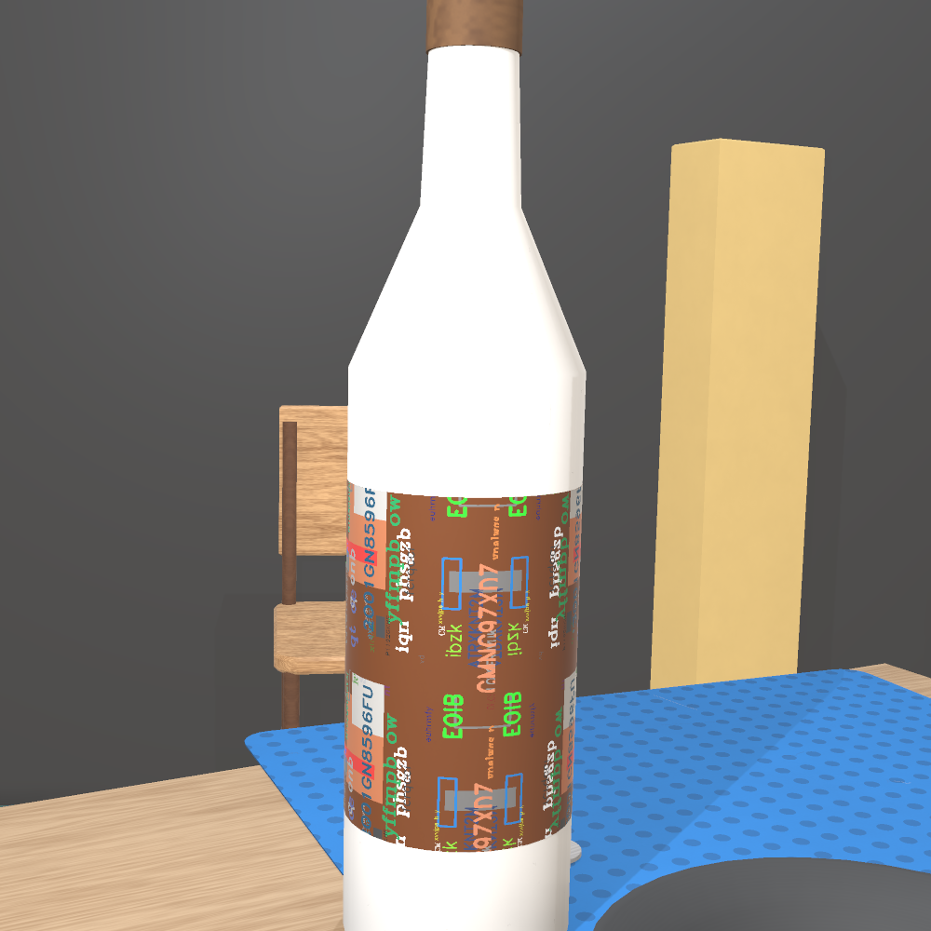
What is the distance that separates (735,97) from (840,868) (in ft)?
8.38

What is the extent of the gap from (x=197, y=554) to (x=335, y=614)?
38.7cm

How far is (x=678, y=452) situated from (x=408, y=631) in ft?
7.49

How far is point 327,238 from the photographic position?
8.928 ft

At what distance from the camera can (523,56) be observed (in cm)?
273.0

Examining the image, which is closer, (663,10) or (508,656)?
(508,656)

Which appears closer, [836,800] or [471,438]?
[471,438]

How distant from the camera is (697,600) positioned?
8.565 ft

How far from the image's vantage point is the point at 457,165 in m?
0.41

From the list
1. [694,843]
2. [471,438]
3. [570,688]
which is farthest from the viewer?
[694,843]

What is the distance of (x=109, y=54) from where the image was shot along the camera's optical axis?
261.7cm

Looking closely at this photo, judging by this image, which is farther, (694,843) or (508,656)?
(694,843)

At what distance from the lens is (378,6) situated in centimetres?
267.7

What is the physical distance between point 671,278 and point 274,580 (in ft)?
3.35

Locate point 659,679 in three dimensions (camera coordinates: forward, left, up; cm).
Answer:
(272.8, -39.6, -43.5)

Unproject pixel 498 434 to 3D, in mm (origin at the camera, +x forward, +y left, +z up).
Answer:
(395, -10, 9)

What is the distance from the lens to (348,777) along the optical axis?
0.43 meters

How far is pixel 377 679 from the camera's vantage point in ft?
1.36

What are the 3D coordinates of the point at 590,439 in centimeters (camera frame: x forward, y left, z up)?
(285.3, -26.7, 5.5)

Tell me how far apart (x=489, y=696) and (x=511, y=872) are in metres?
0.06

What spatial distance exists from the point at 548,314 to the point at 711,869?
0.19 metres

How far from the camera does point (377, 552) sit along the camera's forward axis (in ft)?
1.34

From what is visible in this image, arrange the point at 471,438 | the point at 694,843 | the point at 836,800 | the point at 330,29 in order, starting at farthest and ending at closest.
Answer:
the point at 330,29 → the point at 836,800 → the point at 694,843 → the point at 471,438
